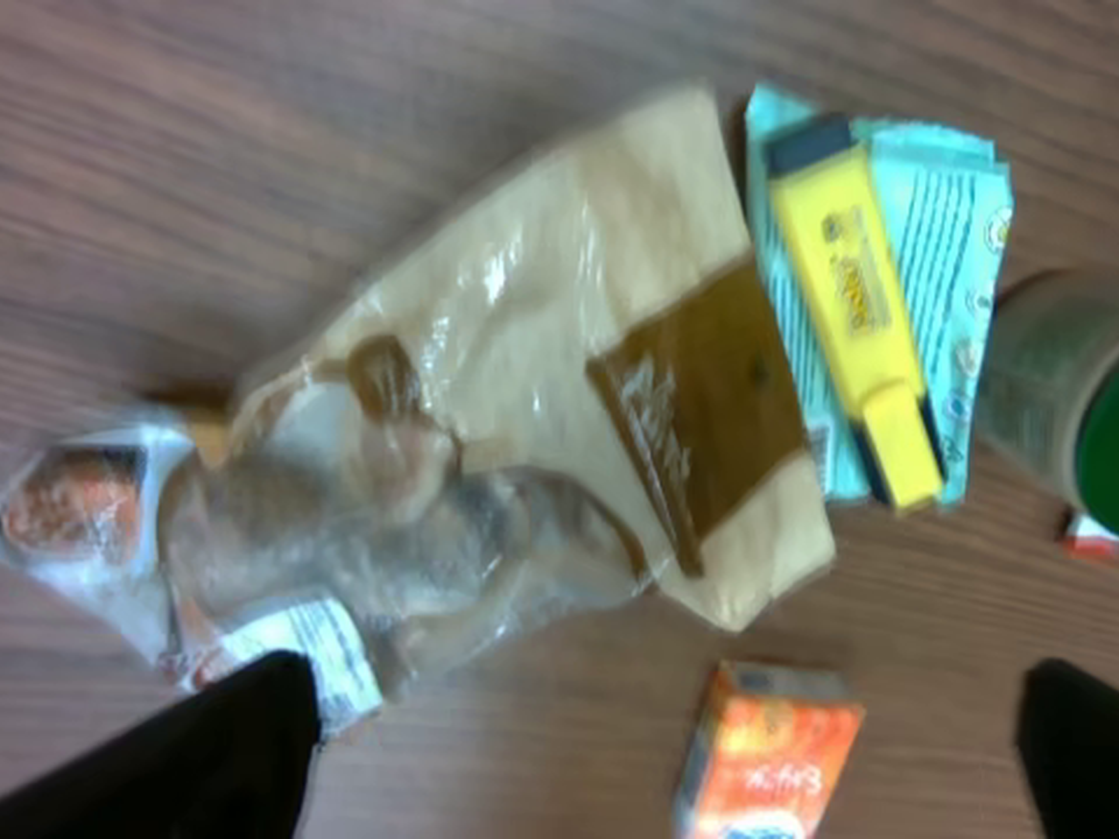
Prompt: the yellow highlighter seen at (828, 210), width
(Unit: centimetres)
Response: 2.5 cm or so.

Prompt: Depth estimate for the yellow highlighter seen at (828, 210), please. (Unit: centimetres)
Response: Roughly 18.9 cm from the viewpoint.

